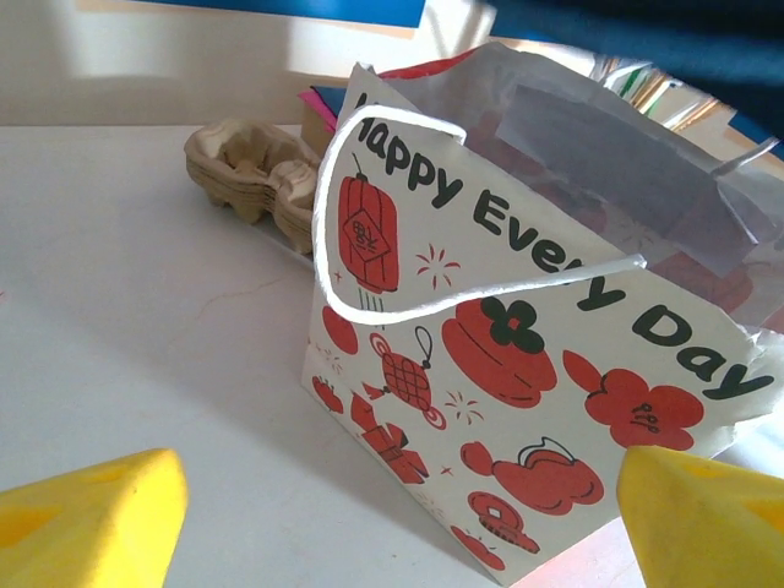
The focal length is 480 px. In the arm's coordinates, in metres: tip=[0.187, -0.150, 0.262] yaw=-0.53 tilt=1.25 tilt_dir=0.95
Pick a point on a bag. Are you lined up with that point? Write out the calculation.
Bag: at (494, 348)
Where the gripper would land if it went straight down: below the image
Offset right in the image: about 0.062 m
Offset up in the image: about 0.093 m
Image right, in the arm's axes = (cos(yaw), sin(yaw)) = (cos(-0.53), sin(-0.53)) = (0.863, -0.506)
Image up, in the arm's axes = (-sin(yaw), cos(yaw)) = (0.506, 0.863)
Move = offset right * image right + offset up * image up = 0.062 * (0.863, -0.506) + 0.093 * (0.506, 0.863) = (0.101, 0.049) m
Goal = tip + move = (0.187, -0.150) + (0.101, 0.049) = (0.288, -0.101) m
Length of the move = sqrt(0.101^2 + 0.049^2) = 0.112 m
Lined up (within 0.02 m)? 0.112 >= 0.02, so no
